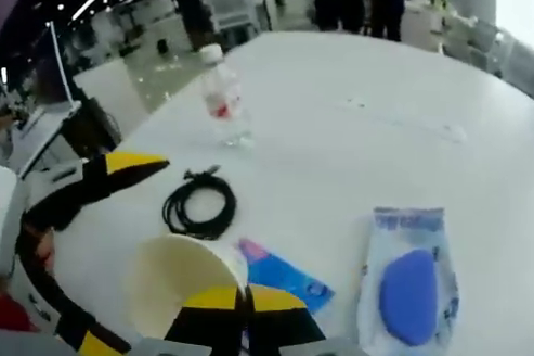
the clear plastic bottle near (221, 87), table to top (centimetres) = 17
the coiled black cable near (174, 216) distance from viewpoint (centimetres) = 33
